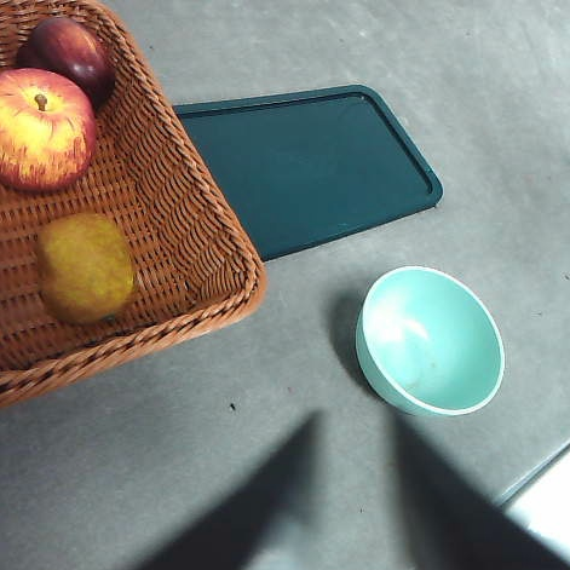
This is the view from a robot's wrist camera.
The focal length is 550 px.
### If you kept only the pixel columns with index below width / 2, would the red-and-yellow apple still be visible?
yes

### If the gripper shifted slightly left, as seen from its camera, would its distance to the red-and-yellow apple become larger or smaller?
smaller

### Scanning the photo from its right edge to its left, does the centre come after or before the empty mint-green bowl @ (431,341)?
after

